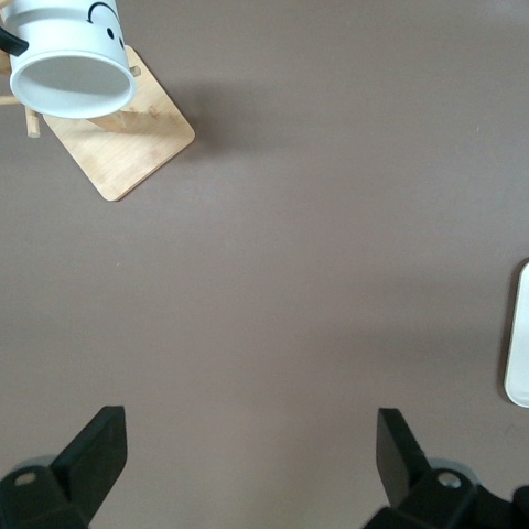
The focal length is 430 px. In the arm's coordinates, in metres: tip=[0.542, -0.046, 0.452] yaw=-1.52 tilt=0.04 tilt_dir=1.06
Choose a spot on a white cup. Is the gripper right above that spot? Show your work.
White cup: at (65, 44)
Going straight down, the gripper lands at: (282, 291)
Gap right in the picture ≈ -0.141 m
Gap up in the picture ≈ 0.215 m
Picture right, in the arm's axes = (cos(yaw), sin(yaw)) = (cos(-1.52), sin(-1.52)) = (0.051, -0.999)
Picture up, in the arm's axes = (-sin(yaw), cos(yaw)) = (0.999, 0.051)
Move = gap right × picture right + gap up × picture up = -0.141 × (0.051, -0.999) + 0.215 × (0.999, 0.051) = (0.208, 0.152) m
New position = tip + move = (0.542, -0.046) + (0.208, 0.152) = (0.750, 0.106) m
Distance to move = √(0.208² + 0.152²) = 0.258 m
Lined up (within 0.02 m)? 0.258 ≥ 0.02, so no
